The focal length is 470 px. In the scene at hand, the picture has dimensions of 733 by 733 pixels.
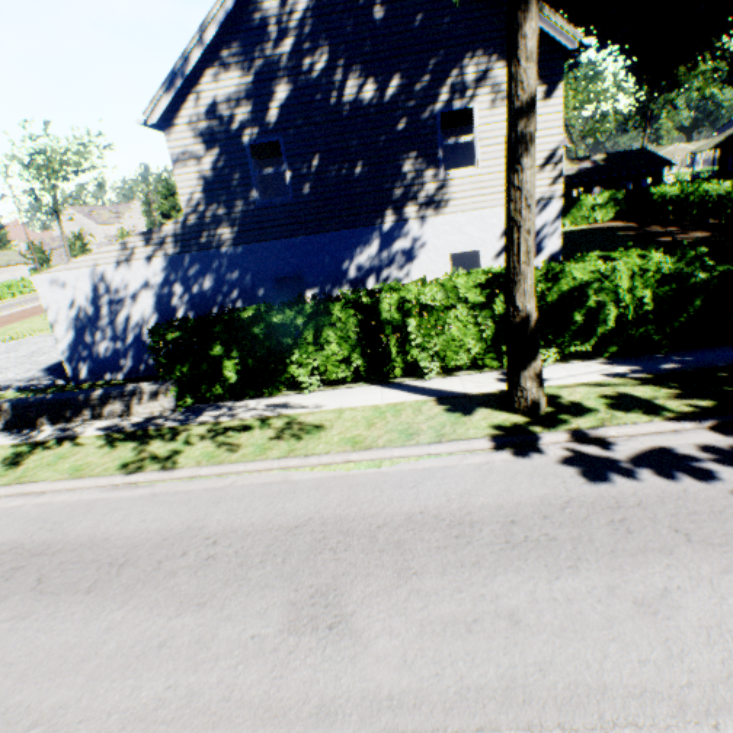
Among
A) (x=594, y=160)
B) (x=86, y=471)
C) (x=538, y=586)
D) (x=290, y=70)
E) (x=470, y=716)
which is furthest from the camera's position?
(x=594, y=160)

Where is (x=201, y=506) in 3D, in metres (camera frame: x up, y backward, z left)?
(-2.21, -7.16, 2.60)

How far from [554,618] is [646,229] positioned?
3394cm

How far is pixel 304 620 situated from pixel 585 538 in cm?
338

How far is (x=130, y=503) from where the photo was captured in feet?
24.6

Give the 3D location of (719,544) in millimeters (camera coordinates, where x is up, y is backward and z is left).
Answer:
(-1970, -5250, -3870)

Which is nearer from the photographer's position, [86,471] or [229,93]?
[86,471]

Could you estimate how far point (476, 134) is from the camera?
12149 millimetres

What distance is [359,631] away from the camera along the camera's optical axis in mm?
4674

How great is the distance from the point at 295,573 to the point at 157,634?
1.60 metres

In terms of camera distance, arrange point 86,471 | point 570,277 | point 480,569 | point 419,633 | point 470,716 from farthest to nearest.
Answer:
point 570,277 → point 86,471 → point 480,569 → point 419,633 → point 470,716

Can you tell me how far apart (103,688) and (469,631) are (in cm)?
360

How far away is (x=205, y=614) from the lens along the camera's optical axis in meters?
5.10

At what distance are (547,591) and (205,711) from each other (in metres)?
3.52

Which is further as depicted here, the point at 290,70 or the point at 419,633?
the point at 290,70

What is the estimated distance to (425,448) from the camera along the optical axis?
25.6ft

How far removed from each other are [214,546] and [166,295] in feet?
31.2

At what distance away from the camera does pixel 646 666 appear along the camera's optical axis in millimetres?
4041

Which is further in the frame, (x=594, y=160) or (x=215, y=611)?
(x=594, y=160)

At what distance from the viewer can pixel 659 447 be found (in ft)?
23.7

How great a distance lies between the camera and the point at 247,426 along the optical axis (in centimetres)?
954

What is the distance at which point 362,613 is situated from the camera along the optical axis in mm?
4892

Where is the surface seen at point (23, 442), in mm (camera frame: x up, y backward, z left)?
(-1752, -10248, 7811)
